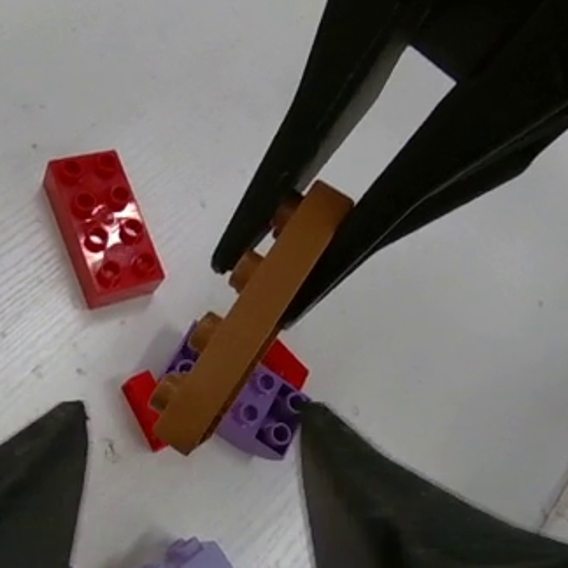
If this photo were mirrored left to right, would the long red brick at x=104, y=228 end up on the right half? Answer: Yes.
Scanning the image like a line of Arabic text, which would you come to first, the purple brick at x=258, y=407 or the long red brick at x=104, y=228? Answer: The purple brick.
